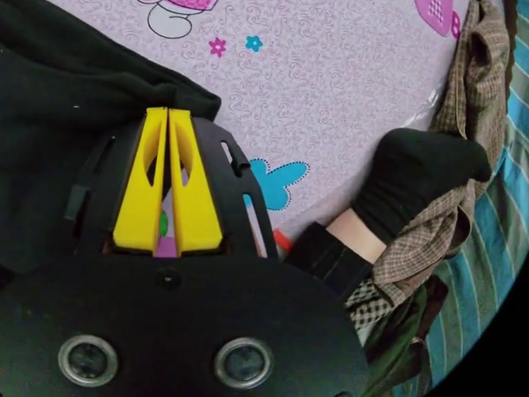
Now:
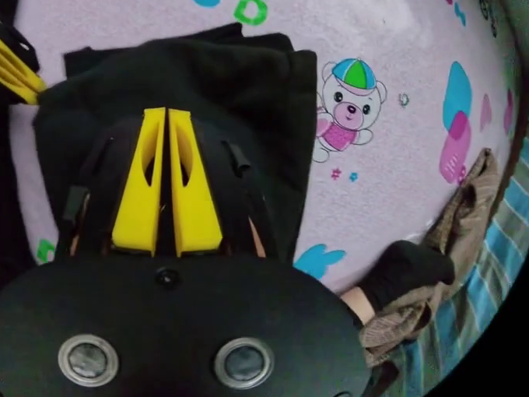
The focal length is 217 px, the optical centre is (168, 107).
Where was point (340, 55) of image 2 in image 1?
out of view
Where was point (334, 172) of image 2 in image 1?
[214, 45]
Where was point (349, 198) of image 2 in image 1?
[266, 79]
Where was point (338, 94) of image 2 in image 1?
out of view
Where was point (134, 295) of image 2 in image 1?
on the gripper
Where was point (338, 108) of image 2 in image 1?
out of view
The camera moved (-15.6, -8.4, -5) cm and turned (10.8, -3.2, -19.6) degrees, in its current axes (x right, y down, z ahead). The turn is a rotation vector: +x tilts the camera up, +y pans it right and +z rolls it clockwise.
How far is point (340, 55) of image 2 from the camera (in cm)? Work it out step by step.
In image 1: out of view, so can't triangulate
Depth ≈ 20.8 cm
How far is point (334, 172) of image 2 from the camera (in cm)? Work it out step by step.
In image 1: (214, 45)
Lens distortion: too large to triangulate
Depth ≈ 22.1 cm
